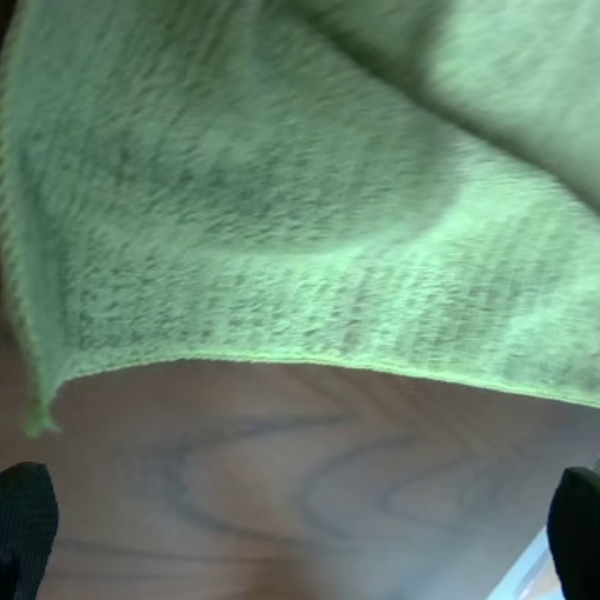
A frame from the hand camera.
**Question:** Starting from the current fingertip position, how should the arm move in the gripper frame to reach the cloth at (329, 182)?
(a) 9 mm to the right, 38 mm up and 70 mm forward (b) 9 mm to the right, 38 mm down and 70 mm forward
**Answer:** (a)

